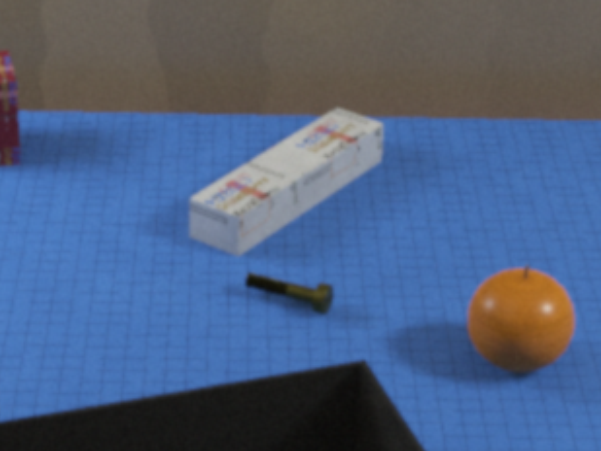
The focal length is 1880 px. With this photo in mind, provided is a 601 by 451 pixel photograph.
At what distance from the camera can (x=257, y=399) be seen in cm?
118.3

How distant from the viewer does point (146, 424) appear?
1164 millimetres

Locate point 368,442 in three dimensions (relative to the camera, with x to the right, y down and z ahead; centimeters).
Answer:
(4.4, 13.9, 120.5)

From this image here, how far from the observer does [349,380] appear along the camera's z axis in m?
1.200

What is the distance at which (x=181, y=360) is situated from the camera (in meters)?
1.328

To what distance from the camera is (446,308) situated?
140.1 cm

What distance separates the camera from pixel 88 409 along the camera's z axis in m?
1.144

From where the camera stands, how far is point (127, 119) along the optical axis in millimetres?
1648

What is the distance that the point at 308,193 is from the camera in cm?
151.1

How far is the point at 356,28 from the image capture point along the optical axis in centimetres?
168.1
